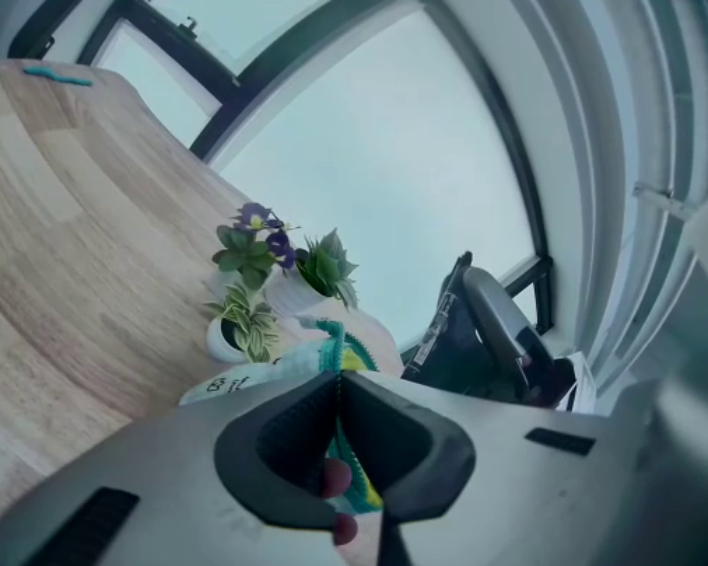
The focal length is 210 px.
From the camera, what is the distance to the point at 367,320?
74.1cm

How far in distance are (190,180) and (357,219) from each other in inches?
28.02

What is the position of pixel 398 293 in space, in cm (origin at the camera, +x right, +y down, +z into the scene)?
(25.8, 6.2, 123.1)

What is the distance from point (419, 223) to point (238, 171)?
86.6 centimetres

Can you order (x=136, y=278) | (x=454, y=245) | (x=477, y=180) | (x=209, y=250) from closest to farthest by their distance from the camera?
(x=136, y=278), (x=209, y=250), (x=477, y=180), (x=454, y=245)

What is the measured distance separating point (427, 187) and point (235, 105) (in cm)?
85.5

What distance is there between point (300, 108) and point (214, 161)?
42.3cm

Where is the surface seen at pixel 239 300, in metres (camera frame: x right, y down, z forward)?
(-0.124, 0.020, 0.211)

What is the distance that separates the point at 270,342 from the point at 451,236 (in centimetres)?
108.3

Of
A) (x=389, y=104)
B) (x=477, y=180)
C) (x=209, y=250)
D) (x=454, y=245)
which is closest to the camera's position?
(x=209, y=250)

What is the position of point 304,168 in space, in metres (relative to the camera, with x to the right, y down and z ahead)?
(-0.201, -0.477, 0.790)

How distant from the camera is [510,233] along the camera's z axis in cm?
109.9

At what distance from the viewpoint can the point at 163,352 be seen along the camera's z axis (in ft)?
0.538

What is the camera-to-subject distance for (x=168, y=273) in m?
0.213

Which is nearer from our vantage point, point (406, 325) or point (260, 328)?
point (260, 328)

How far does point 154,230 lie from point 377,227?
0.883 metres

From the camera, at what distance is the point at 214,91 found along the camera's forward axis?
0.488m

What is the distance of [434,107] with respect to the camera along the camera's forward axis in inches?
27.72

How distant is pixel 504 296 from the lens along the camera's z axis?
145 mm

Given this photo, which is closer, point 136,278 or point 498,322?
point 498,322

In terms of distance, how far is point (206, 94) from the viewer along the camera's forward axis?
1.637 ft

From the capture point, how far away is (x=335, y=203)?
0.894 meters

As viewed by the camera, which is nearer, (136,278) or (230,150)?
(136,278)
